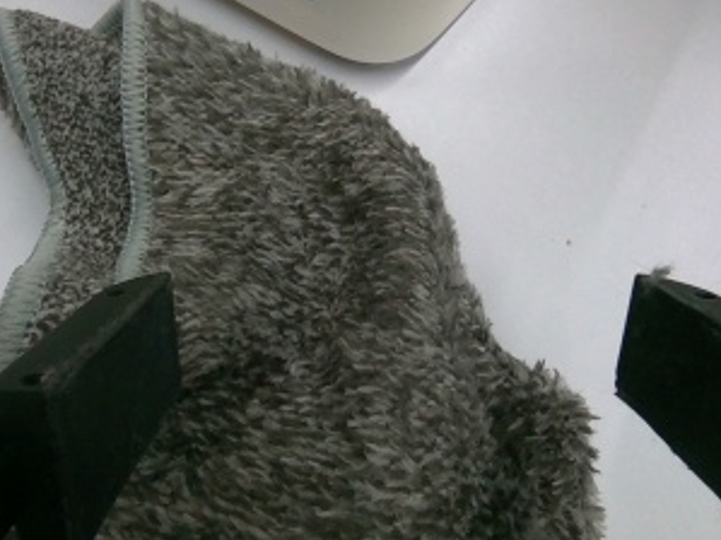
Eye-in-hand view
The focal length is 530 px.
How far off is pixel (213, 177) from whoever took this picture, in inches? 4.8 inches.
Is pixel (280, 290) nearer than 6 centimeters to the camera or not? No.
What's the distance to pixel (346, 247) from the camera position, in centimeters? 13.0 centimeters.
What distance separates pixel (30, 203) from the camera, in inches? 6.3 inches.
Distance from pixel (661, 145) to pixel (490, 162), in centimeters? 8.0 centimeters.
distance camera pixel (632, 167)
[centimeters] 20.9 centimeters.
